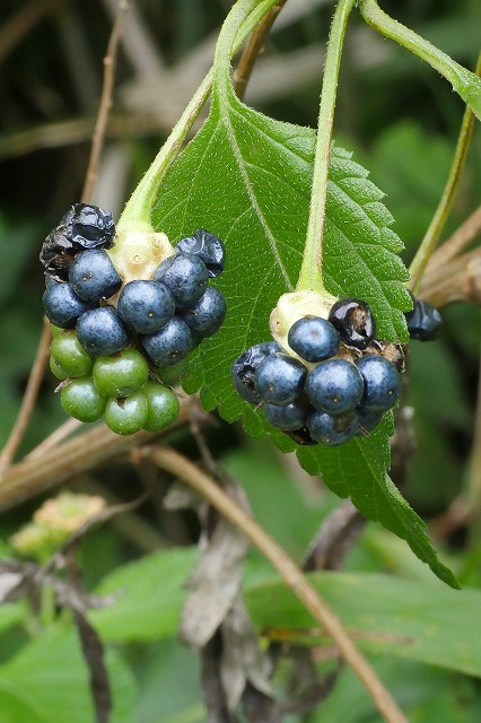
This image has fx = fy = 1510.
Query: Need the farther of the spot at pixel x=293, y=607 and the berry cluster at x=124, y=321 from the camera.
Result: The spot at pixel x=293, y=607.
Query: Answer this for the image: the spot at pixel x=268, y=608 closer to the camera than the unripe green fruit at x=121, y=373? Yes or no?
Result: No.
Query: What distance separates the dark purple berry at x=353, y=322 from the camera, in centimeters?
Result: 14.2 cm.
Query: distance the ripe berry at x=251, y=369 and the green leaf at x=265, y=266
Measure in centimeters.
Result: 2.2 cm.
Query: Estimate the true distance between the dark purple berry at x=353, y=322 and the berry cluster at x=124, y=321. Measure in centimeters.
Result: 2.2 cm.
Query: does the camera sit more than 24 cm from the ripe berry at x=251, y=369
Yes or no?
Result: No.
